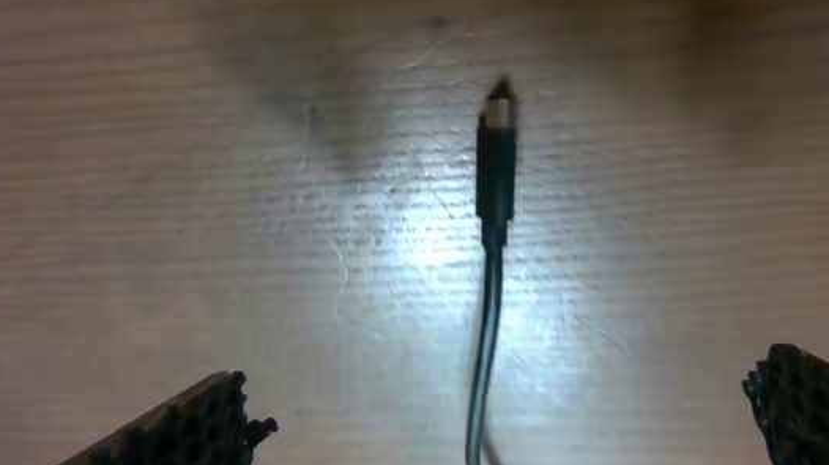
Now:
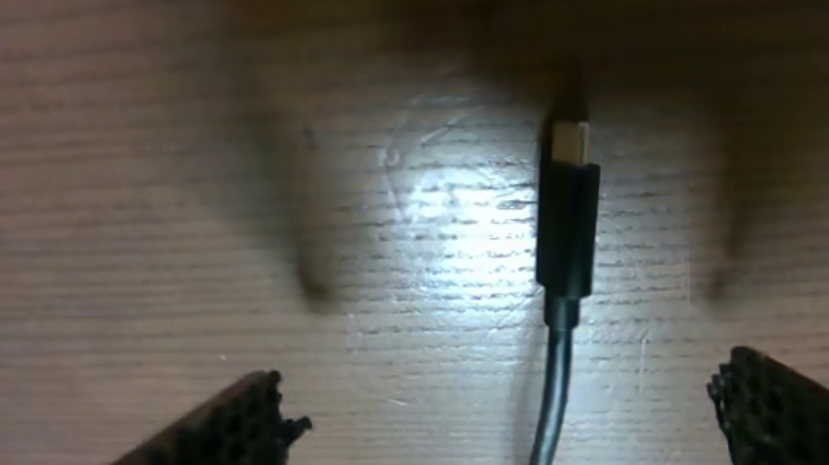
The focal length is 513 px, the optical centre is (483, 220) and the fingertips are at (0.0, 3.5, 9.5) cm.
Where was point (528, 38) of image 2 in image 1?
[467, 43]
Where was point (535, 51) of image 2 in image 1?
[472, 52]
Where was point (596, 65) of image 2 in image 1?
[520, 61]
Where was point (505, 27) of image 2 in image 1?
[451, 36]
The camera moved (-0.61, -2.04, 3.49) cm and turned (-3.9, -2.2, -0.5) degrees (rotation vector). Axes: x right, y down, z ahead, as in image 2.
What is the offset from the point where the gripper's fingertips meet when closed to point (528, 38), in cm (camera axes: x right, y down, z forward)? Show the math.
In image 1: (467, 43)
Lens distortion: small
With the camera's turn undone = (467, 43) rotated by (3.9, 2.2, 0.5) degrees = (488, 3)
Disparity in x = 488 - 528 = -40 px
Pixels from centre = 488 - 483 = 5 px
Depth = (focal length * move right - pixels from centre * move ahead) / disparity = (513 * (-0.61) - 5 * 3.49) / (-40) = (-312.93 - 17.45) / (-40) = -330.38 / (-40) = 8.3 cm
Right of the camera = (x - centre x) * depth / focal length = (528 - 483) * 8.3 / 513 = 0.7 cm
Down from the camera = (y - centre y) * depth / focal length = (38 - 220) * 8.3 / 513 = -2.9 cm
From the fingertips = (right, down, depth) - fingertips = (0.7, -2.9, 8.3) - (0.0, 3.5, 9.5) = (0.7, -6.4, -1.2) cm
Would the fingertips close on that exact spot? no
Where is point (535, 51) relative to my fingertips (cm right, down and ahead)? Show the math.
In image 1: (472, 52)
Lens distortion: small
With the camera's turn undone = (472, 52) rotated by (3.9, 2.2, 0.5) degrees = (493, 12)
Disparity in x = 493 - 535 = -42 px
Pixels from centre = 493 - 483 = 10 px
Depth = (focal length * move right - pixels from centre * move ahead) / disparity = (513 * (-0.61) - 10 * 3.49) / (-42) = (-312.93 - 34.9) / (-42) = -347.83 / (-42) = 8.3 cm
Right of the camera = (x - centre x) * depth / focal length = (535 - 483) * 8.3 / 513 = 0.8 cm
Down from the camera = (y - centre y) * depth / focal length = (51 - 220) * 8.3 / 513 = -2.7 cm
From the fingertips = (right, down, depth) - fingertips = (0.8, -2.7, 8.3) - (0.0, 3.5, 9.5) = (0.8, -6.2, -1.2) cm
Would the fingertips close on that exact spot? no
